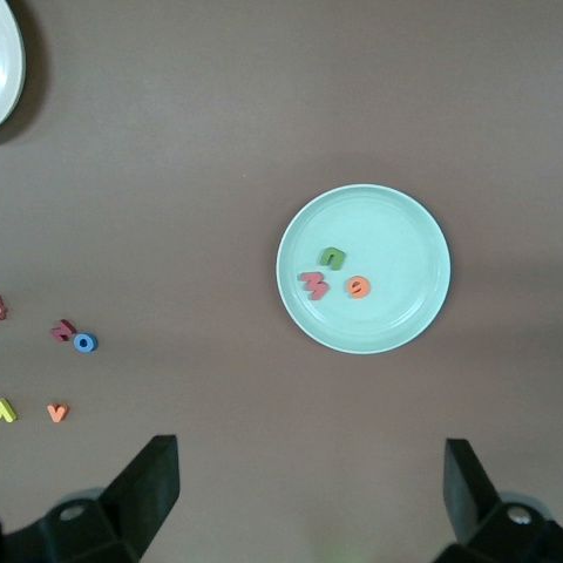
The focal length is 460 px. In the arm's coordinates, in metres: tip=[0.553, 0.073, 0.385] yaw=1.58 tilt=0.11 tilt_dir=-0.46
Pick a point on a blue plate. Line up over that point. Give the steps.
Blue plate: pixel (393, 243)
Going straight down, the gripper lands at: (349, 264)
Gap right in the image ~ 0.051 m
Gap up in the image ~ 0.026 m
Image right, in the arm's axes = (cos(yaw), sin(yaw)) = (cos(1.58), sin(1.58)) = (-0.009, 1.000)
Image up, in the arm's axes = (-sin(yaw), cos(yaw)) = (-1.000, -0.009)
Move = gap right * image right + gap up * image up = 0.051 * (-0.009, 1.000) + 0.026 * (-1.000, -0.009) = (-0.026, 0.051) m
New position = tip + move = (0.553, 0.073) + (-0.026, 0.051) = (0.527, 0.124) m
Distance to move = sqrt((-0.026)**2 + 0.051**2) = 0.057 m
Lined up already (within 0.02 m)? 0.057 >= 0.02, so no
